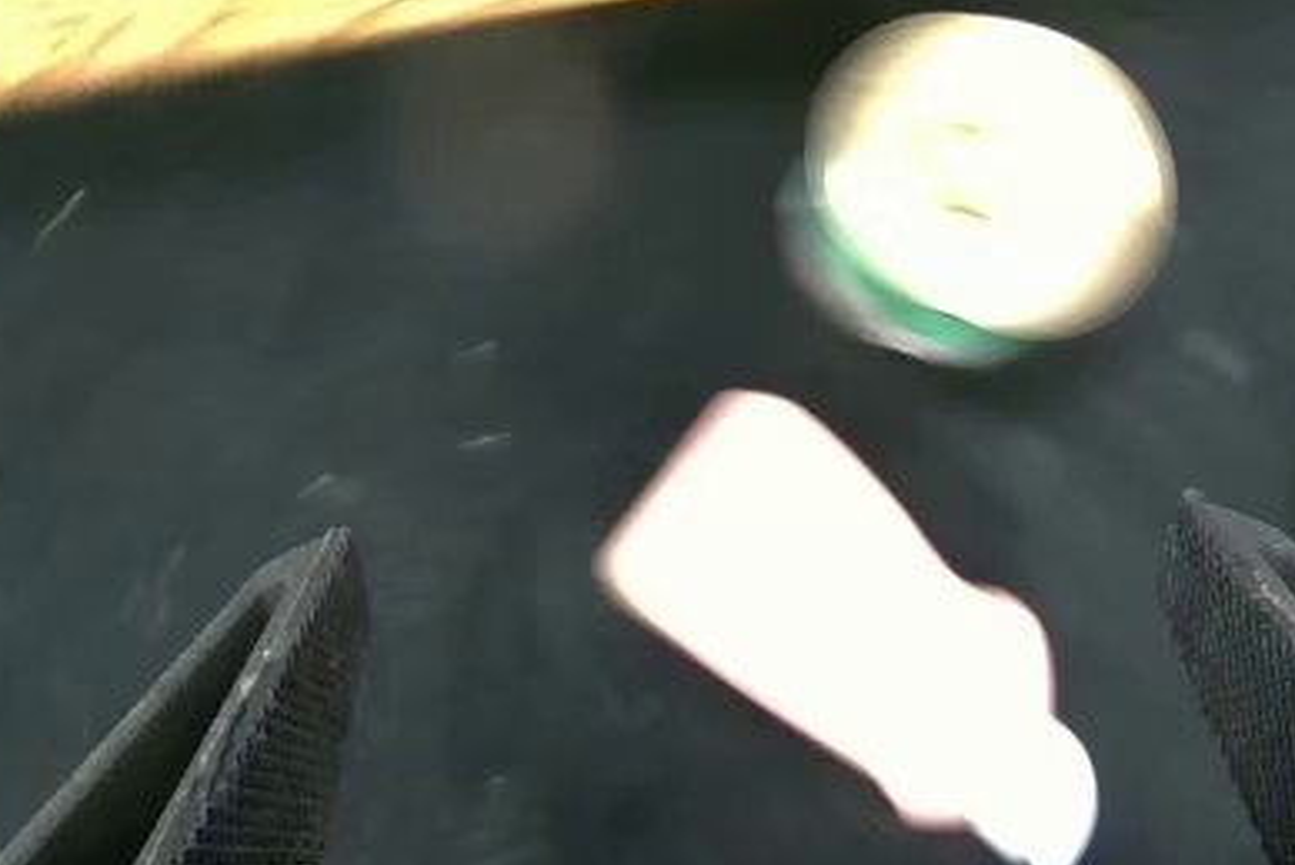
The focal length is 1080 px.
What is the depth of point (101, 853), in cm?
8.0
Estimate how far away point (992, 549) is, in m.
0.251
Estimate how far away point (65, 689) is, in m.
0.217
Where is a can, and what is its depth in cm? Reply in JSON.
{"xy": [976, 202], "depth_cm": 21.9}
